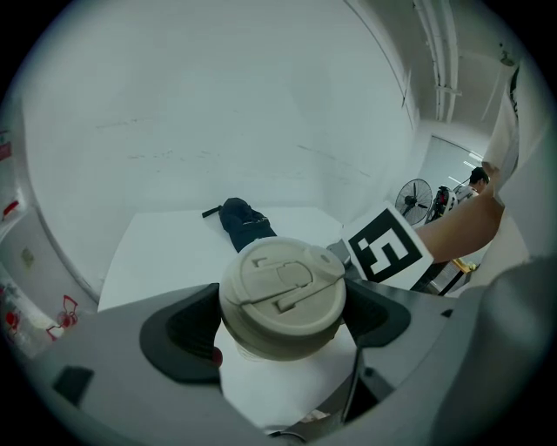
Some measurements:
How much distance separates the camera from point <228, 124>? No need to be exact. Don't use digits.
Thirty-seven centimetres.
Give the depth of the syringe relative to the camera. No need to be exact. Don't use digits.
Not visible.
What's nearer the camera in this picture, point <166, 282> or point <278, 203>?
Point <166, 282>.
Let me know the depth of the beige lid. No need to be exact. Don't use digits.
Eight centimetres.
